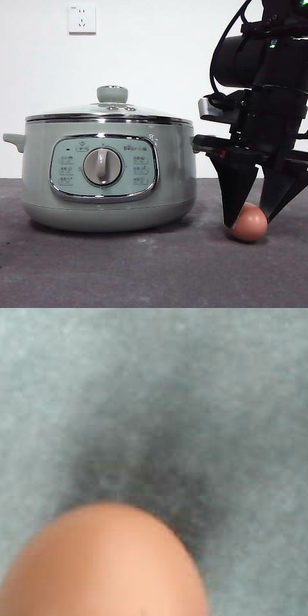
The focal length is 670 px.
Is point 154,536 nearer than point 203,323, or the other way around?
point 154,536

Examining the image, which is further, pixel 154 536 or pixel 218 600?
pixel 218 600

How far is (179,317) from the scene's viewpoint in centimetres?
14.2

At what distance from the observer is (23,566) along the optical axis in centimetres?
11.6

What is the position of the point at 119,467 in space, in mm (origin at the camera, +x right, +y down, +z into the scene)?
(-8, 1, 145)

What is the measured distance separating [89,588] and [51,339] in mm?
59

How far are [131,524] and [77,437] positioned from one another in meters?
0.033

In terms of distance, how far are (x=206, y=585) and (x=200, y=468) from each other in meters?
0.026

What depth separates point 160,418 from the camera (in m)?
0.144

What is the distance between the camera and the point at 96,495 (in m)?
0.145

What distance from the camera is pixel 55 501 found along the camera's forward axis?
0.145m

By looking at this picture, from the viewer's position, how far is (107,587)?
0.356 ft

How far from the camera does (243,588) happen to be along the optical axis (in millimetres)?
146

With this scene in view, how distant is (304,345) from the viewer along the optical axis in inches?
5.61

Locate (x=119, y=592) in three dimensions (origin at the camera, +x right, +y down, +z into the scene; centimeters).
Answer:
(-0.6, 2.2, 10.8)

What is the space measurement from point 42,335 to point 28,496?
3.5 cm

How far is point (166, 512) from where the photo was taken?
0.145 m

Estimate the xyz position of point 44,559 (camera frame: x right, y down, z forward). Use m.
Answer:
(-0.019, 0.017, 0.114)

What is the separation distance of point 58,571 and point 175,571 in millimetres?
21
